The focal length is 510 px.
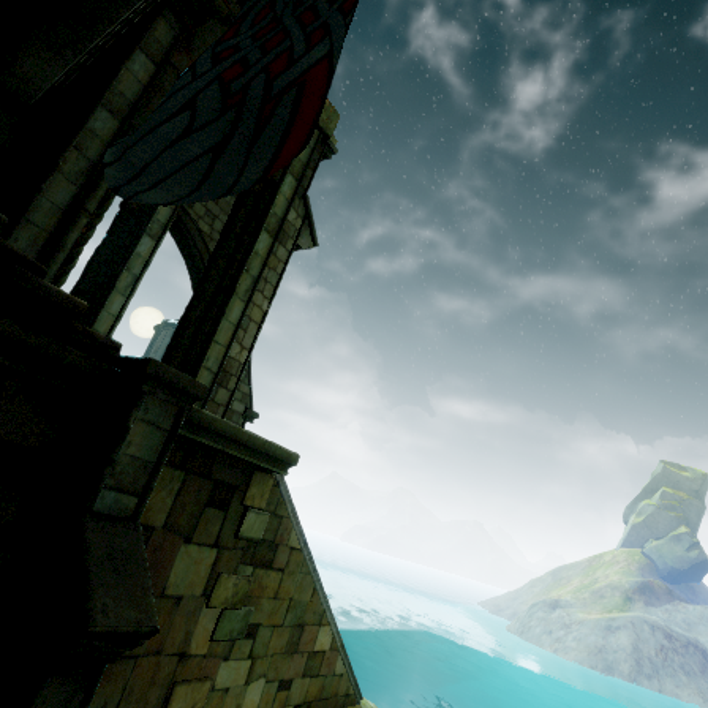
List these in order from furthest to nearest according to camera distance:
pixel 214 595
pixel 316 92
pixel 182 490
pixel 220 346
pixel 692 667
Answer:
pixel 692 667 > pixel 220 346 > pixel 214 595 > pixel 182 490 > pixel 316 92

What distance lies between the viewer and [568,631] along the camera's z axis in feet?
139

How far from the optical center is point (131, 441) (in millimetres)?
5129

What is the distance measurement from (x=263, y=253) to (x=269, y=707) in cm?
761

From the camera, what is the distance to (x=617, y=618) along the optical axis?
41421mm

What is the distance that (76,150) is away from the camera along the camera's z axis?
283 inches

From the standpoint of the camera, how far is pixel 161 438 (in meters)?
5.39

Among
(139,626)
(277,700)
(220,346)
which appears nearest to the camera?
(139,626)

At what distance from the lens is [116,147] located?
381 centimetres

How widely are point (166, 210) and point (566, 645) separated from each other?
44.8m

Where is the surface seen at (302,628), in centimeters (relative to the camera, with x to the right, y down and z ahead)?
(-79, 439, 849)

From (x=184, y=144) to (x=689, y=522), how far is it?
80884 mm

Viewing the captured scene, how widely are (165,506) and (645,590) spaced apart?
180 feet

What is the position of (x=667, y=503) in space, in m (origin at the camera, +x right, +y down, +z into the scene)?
(43.00, 20.21, 66.68)

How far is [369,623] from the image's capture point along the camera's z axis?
6957cm

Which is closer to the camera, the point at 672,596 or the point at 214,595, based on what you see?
the point at 214,595

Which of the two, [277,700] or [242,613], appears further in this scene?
[277,700]

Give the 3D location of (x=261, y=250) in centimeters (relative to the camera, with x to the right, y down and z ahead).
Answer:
(-178, -208, 1008)

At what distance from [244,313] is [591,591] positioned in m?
52.8

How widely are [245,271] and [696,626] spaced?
52.7 m

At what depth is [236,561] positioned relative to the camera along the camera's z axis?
720 centimetres

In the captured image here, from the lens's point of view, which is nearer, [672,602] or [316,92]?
[316,92]

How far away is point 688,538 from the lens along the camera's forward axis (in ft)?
202
